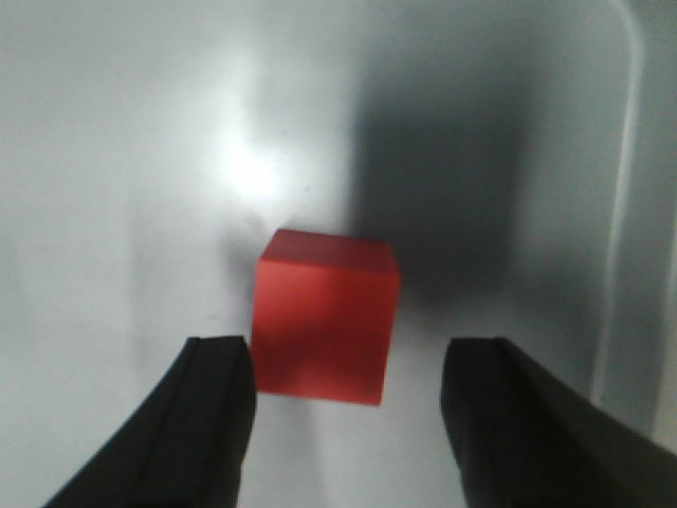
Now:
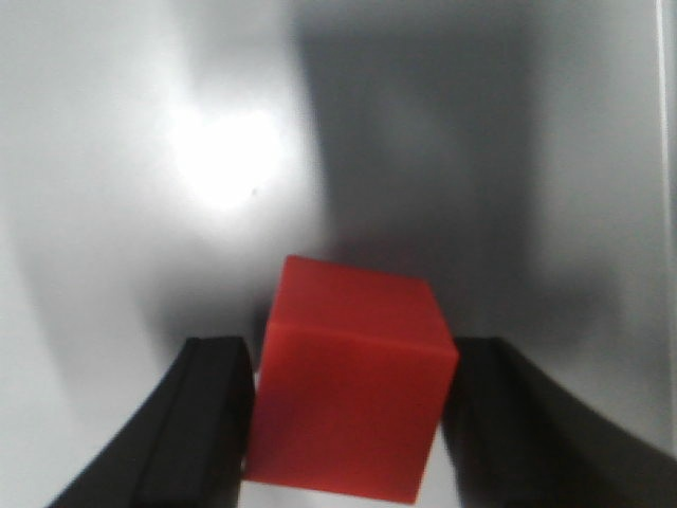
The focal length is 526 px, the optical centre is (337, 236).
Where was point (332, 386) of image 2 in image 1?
[338, 340]
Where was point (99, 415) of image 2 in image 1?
[127, 344]
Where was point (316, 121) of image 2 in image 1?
[360, 151]
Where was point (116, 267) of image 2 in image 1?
[178, 226]
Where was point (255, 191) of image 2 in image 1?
[302, 192]
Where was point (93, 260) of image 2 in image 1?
[161, 217]
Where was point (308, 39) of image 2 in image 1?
[369, 91]
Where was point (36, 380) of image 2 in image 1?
[85, 303]
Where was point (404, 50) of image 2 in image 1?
[437, 115]
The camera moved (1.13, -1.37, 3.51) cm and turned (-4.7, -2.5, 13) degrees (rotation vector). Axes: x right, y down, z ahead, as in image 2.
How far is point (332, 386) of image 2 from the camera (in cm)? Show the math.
In image 1: (338, 340)
Lens distortion: small
Without the rotation = (338, 340) rotated by (4.7, 2.5, -13) degrees = (379, 291)
Shift in y = 291 - 386 = -95 px
Pixels from centre = 291 - 236 = 55 px
Depth = (focal length * move down - pixels from centre * move ahead) / shift = (526 * (-1.37) - 55 * 3.51) / (-95) = (-720.62 - 193.05) / (-95) = -913.67 / (-95) = 9.6 cm
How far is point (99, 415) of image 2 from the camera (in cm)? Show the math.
In image 1: (127, 344)
Lens distortion: small
Without the rotation = (127, 344) rotated by (4.7, 2.5, -13) degrees = (180, 339)
Shift in x = 180 - 99 = 81 px
Pixels from centre = 180 - 337 = -157 px
Depth = (focal length * move right - pixels from centre * move ahead) / shift = (526 * 1.13 - (-157) * 3.51) / 81 = (594.38 - (-551.07)) / 81 = 1145.45 / 81 = 14.1 cm
